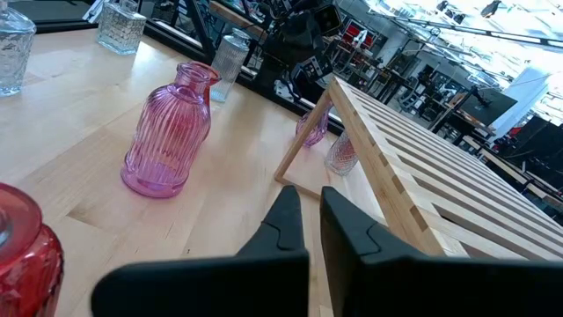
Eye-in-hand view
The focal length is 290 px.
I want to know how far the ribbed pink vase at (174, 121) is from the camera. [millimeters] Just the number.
256

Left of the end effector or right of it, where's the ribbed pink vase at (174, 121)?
left

